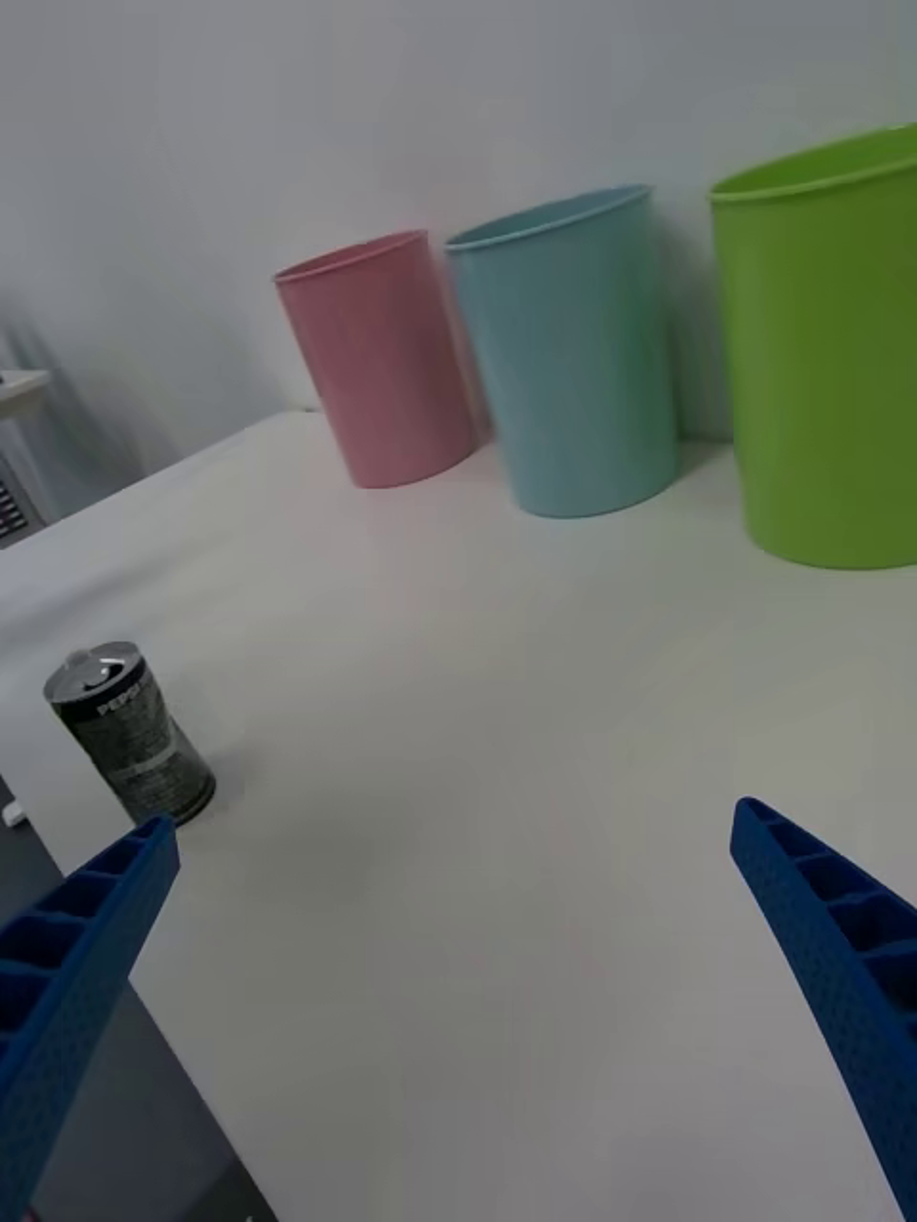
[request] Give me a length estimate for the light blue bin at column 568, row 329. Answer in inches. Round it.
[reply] 10 inches.
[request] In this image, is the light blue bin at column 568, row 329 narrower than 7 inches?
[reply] Yes.
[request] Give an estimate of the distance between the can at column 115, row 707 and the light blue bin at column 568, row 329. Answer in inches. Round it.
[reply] 15 inches.
